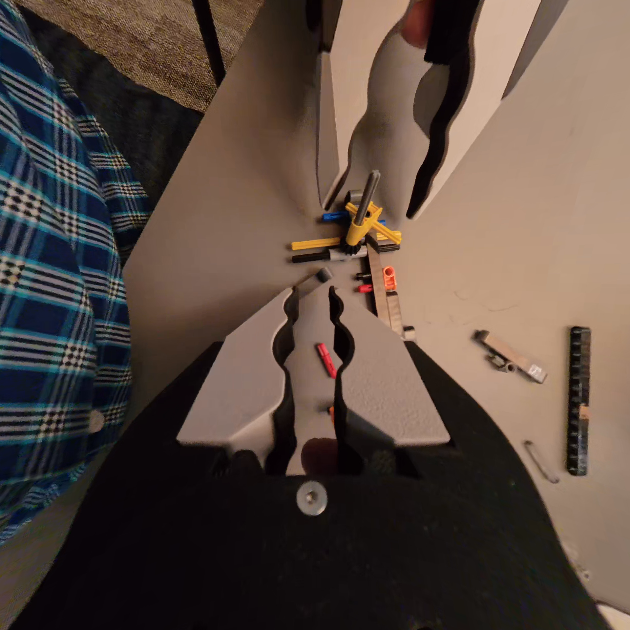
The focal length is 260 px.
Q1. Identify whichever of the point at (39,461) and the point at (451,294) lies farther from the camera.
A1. point at (451,294)

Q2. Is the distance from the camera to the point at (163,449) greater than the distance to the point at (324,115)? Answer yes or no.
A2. No

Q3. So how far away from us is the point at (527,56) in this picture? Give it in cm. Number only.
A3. 11.5

